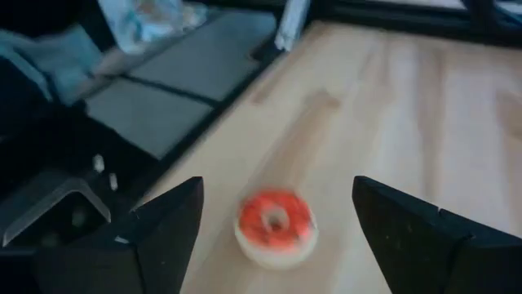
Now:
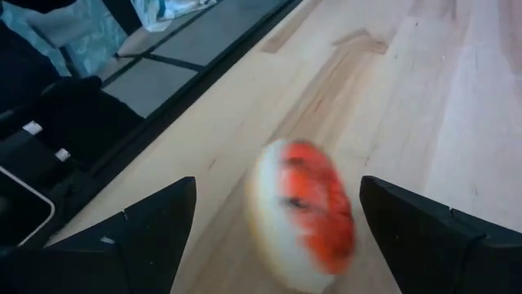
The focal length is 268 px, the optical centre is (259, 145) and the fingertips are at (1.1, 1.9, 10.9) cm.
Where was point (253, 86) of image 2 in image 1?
[246, 131]
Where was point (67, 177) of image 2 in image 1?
[112, 198]
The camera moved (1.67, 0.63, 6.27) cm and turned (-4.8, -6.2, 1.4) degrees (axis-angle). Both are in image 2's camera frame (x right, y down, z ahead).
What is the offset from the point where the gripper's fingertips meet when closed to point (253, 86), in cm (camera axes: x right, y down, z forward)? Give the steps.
Match in image 1: (246, 131)
Lens distortion: small
Corrected for the turn = (246, 131) rotated by (4.8, 6.2, -1.4) degrees = (274, 108)
Parallax in y = 108 − 86 = 22 px
Pixels from centre = 108 − 145 = -37 px
Depth = (focal length × move down − pixels from centre × move ahead) / parallax = (268 × 0.63 − (-37) × 6.27) / 22 = (168.84 − (-231.99)) / 22 = 400.83 / 22 = 18.2 cm
Right of the camera = (x − centre x) × depth / focal length = (253 − 259) × 18.2 / 268 = -0.4 cm
Down from the camera = (y − centre y) × depth / focal length = (86 − 145) × 18.2 / 268 = -4.0 cm
From the fingertips = (right, down, depth) − fingertips = (-0.4, -4.0, 18.2) − (1.1, 1.9, 10.9) = (-1.5, -5.9, 7.3) cm
Between the fingers? no
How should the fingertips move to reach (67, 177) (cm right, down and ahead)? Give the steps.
Match in image 1: (112, 198)
Lens distortion: small
Corrected for the turn = (112, 198) rotated by (4.8, 6.2, -1.4) degrees = (150, 176)
Parallax in x = 150 − 67 = 83 px
Pixels from centre = 150 − 259 = -109 px
Depth = (focal length × move right − pixels from centre × move ahead) / parallax = (268 × 1.67 − (-109) × 6.27) / 83 = (447.56 − (-683.43)) / 83 = 1130.99 / 83 = 13.6 cm
Right of the camera ≈ -9.9 cm
Down from the camera ≈ 1.7 cm
From the fingertips = (right, down, depth) − fingertips = (-9.9, 1.7, 13.6) − (1.1, 1.9, 10.9) = (-11.0, -0.2, 2.7) cm
Between the fingers? no
